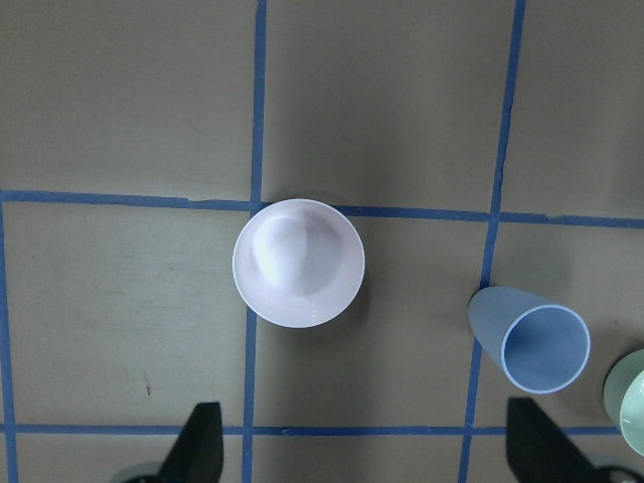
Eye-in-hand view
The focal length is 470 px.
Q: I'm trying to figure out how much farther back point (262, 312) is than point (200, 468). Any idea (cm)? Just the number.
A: 31.6
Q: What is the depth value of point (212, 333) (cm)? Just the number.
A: 47.7
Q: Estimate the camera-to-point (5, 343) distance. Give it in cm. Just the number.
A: 46.1
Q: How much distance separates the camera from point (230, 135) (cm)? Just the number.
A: 44.2
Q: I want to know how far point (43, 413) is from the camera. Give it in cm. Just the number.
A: 48.0
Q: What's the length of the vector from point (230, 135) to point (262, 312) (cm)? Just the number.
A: 16.8
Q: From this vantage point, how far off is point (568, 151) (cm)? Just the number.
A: 47.3
